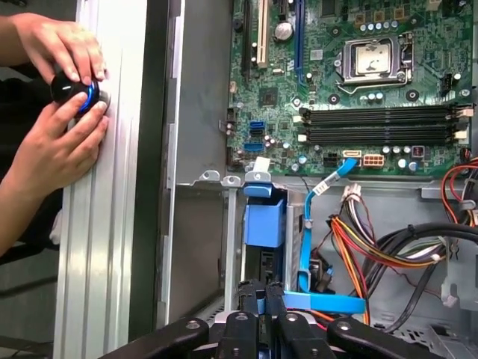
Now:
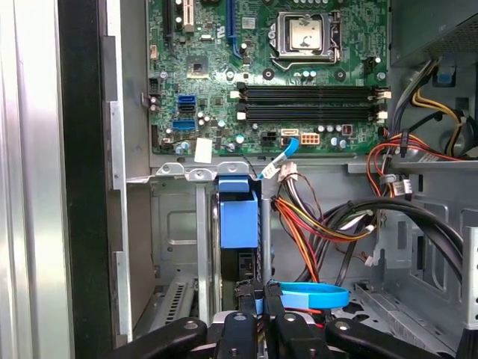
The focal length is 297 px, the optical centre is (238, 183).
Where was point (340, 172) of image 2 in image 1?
[413, 197]
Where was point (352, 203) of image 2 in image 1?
[413, 228]
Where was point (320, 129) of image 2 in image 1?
[385, 150]
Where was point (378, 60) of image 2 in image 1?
[458, 76]
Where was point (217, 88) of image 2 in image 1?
[285, 114]
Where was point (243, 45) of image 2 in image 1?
[308, 75]
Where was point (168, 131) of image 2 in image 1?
[239, 152]
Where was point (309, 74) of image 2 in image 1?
[375, 96]
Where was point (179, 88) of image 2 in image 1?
[252, 116]
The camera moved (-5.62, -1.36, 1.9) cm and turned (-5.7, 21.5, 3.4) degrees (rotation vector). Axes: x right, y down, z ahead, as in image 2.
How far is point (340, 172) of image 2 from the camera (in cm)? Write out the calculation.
Match in image 1: (413, 197)
Lens distortion: small
Without the rotation = (413, 197) rotated by (5.7, -21.5, -3.4) degrees = (285, 161)
Shift in x = 285 - 340 = -55 px
Pixels from centre = 285 - 238 = 47 px
Depth = (focal length * move right - pixels from centre * move ahead) / shift = (297 * (-5.62) - 47 * 1.9) / (-55) = (-1669.14 - 89.3) / (-55) = -1758.44 / (-55) = 32.0 cm
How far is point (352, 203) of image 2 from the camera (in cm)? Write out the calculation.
Match in image 1: (413, 228)
Lens distortion: small
Without the rotation = (413, 228) rotated by (5.7, -21.5, -3.4) degrees = (285, 188)
Shift in x = 285 - 352 = -67 px
Pixels from centre = 285 - 238 = 47 px
Depth = (focal length * move right - pixels from centre * move ahead) / shift = (297 * (-5.62) - 47 * 1.9) / (-67) = (-1669.14 - 89.3) / (-67) = -1758.44 / (-67) = 26.2 cm
